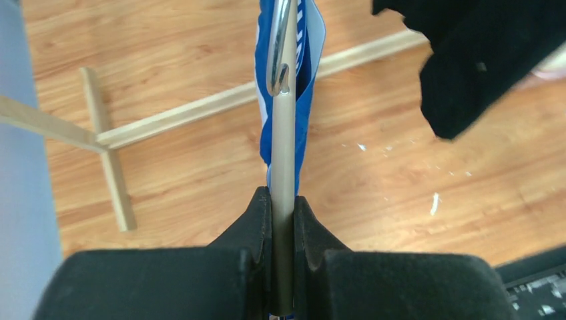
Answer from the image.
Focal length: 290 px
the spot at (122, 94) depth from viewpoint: 18 in.
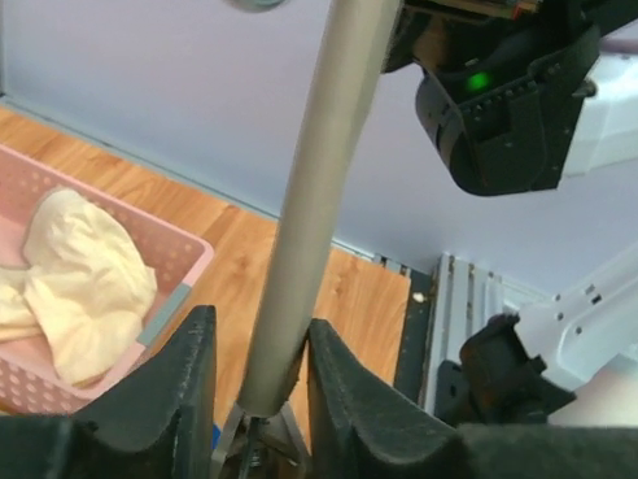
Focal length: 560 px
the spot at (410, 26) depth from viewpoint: 10 in.
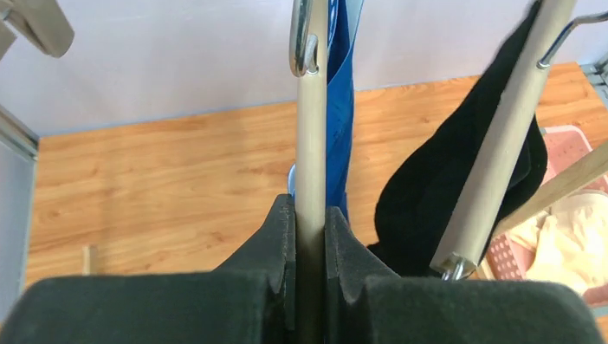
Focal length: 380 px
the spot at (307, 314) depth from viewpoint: 4 in.
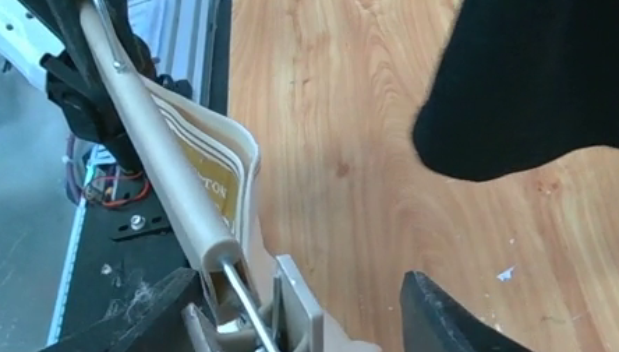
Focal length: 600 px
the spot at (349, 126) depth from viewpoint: 22 in.
